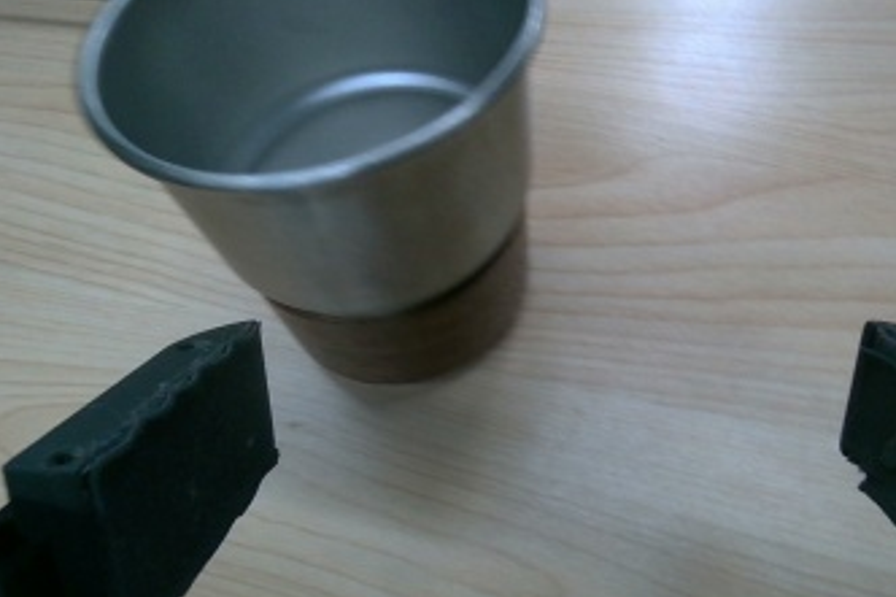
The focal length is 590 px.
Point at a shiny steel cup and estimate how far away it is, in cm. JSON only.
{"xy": [311, 98], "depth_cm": 14.7}
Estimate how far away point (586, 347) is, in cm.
15.7
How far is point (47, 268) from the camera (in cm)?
18.5
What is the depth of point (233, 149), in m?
0.138
